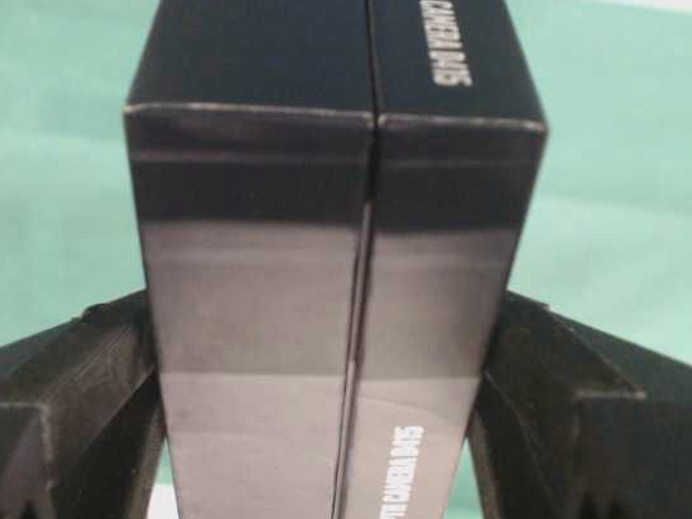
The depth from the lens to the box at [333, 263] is 4.5 inches.
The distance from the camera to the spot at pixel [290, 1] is 4.5 inches.
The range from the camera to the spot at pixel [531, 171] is 4.0 inches.
